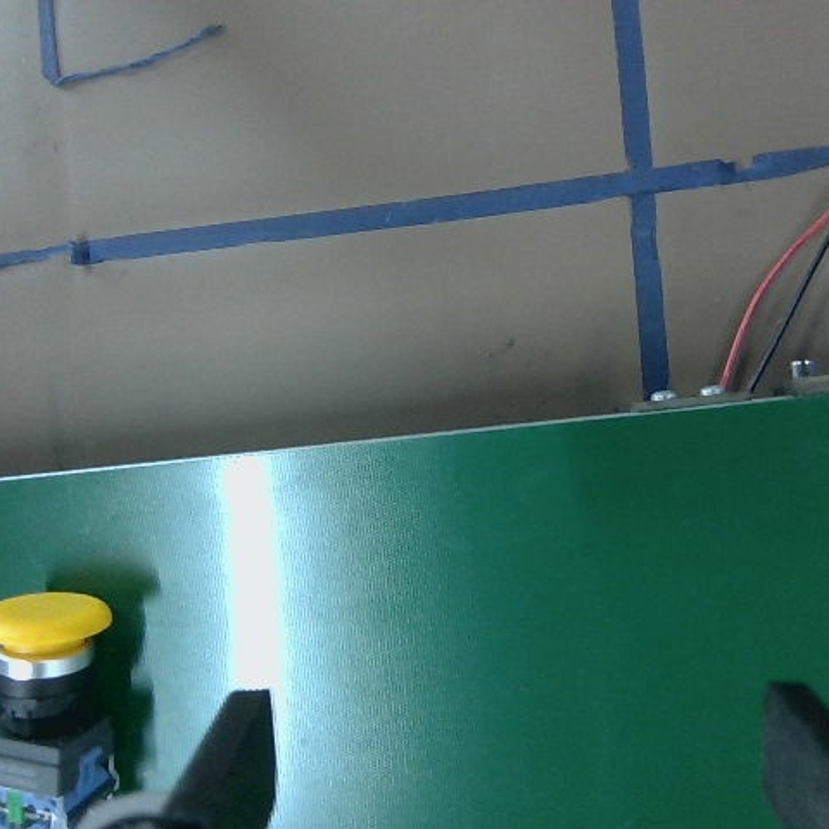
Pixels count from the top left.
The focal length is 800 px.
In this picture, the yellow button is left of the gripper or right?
Should be left.
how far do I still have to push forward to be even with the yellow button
That'd be 9.2 cm.
